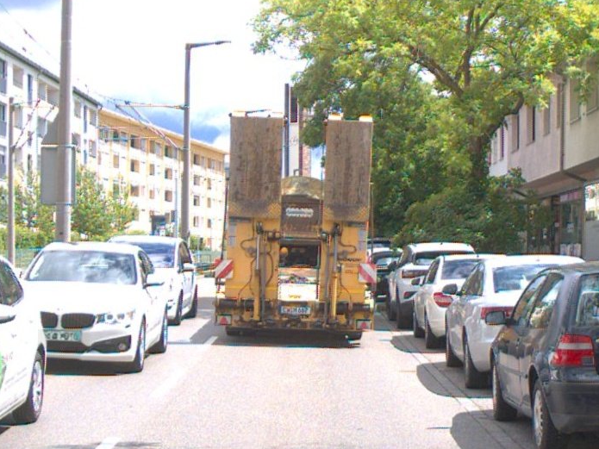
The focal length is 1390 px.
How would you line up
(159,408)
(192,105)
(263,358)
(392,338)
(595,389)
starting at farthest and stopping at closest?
1. (192,105)
2. (392,338)
3. (263,358)
4. (159,408)
5. (595,389)

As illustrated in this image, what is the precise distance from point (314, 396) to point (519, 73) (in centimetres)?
1745

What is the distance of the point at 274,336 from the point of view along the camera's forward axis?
2438 centimetres

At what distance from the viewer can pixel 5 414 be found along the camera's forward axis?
1048 centimetres

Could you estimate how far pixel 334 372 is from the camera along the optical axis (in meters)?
17.8

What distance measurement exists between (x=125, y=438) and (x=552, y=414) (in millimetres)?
3391

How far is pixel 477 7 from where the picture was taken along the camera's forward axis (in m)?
29.1

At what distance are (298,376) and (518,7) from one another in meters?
16.3

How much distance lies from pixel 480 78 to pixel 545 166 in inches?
484

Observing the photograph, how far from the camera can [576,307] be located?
10.3 meters

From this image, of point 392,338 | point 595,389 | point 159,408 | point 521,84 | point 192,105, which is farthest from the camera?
point 192,105

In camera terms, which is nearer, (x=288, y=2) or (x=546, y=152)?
(x=288, y=2)

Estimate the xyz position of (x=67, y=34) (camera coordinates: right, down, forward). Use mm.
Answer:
(-5173, -4052, 31149)

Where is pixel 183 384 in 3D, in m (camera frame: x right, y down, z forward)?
(-1.31, 1.72, 15.70)

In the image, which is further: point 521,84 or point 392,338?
point 521,84

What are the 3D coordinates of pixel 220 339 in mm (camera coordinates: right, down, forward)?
(-1317, 1813, 23156)

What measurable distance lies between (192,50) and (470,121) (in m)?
27.5

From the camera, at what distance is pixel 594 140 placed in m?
36.3

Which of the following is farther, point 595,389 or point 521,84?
point 521,84

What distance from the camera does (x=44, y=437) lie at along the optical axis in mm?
11129

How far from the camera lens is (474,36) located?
30655 millimetres

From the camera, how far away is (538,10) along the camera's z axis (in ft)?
96.4

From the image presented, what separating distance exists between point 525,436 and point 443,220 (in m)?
22.1
